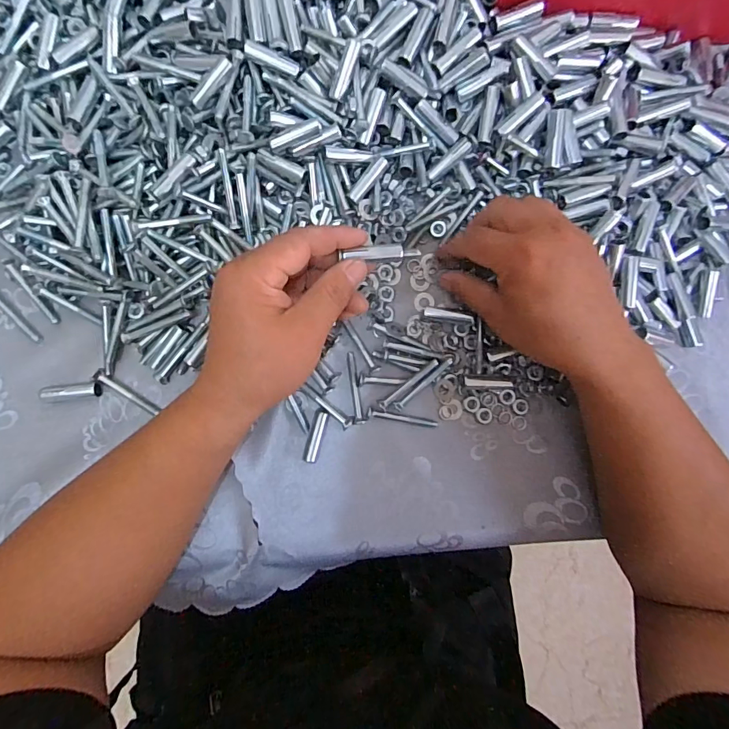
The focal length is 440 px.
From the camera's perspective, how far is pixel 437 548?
13.62 inches

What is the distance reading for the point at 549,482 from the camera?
0.352m

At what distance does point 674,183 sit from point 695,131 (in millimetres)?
49

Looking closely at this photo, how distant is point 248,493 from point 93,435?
0.403 ft

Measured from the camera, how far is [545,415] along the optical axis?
0.353 meters

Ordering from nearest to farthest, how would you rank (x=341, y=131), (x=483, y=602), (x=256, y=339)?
(x=256, y=339)
(x=341, y=131)
(x=483, y=602)

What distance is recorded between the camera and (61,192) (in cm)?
31.3

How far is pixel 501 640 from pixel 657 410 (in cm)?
36.8

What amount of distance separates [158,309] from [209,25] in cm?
21.4

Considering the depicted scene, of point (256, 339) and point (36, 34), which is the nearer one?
point (256, 339)

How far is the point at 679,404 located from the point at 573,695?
1129 millimetres

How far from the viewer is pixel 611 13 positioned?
1.134 ft

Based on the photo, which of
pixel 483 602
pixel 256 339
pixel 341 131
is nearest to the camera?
pixel 256 339

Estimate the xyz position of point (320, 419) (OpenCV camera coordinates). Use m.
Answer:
(-0.033, 0.041, 0.334)

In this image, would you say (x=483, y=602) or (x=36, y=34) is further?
(x=483, y=602)

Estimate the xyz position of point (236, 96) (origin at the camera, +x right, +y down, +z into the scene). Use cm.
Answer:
(-9.6, -20.0, 32.9)

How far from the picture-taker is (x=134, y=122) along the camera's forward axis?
323 millimetres

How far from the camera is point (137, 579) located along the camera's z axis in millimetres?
270

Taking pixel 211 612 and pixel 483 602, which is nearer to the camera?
pixel 211 612

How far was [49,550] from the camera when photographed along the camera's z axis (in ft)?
0.838

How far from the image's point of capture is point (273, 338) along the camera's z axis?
250mm

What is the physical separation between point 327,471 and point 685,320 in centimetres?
31.4

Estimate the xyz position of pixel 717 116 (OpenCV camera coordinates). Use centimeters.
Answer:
(28.8, -20.3, 35.9)
